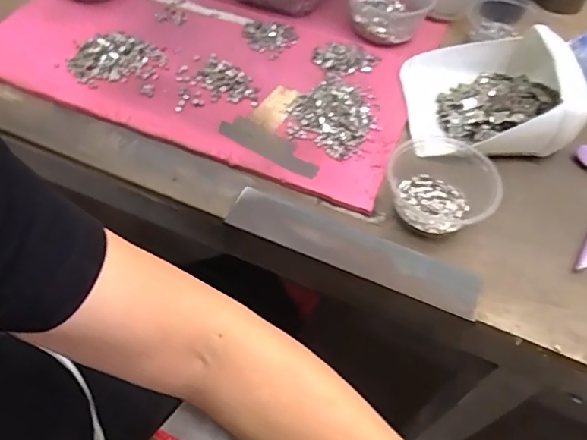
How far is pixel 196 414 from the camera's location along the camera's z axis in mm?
1071

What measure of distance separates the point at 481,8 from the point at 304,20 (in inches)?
9.41

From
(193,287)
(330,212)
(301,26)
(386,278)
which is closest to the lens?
(193,287)

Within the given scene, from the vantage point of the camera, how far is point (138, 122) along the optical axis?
0.556 m

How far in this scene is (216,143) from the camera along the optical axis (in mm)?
541

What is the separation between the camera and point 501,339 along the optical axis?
0.455 meters

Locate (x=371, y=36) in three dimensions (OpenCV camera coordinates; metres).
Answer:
(0.100, -0.234, 0.639)

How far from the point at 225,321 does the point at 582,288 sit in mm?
350

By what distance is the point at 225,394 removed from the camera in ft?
1.064

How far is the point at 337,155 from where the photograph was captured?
534 mm

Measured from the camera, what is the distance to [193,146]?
1.775 ft

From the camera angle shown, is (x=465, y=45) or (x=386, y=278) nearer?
(x=386, y=278)

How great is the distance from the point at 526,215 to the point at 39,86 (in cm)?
55.4

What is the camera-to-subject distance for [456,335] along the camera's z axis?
481 mm

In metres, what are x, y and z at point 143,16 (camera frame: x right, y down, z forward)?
(-0.196, -0.267, 0.656)

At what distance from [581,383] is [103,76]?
592 mm

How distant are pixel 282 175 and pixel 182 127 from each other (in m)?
0.129

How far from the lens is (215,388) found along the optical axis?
32.7 cm

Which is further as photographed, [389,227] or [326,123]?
[326,123]

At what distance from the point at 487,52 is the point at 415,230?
10.15 inches

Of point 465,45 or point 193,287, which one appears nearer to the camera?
point 193,287

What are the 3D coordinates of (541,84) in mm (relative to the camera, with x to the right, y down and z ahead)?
(289, -158, 583)

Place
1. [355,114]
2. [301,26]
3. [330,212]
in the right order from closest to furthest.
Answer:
[330,212], [355,114], [301,26]
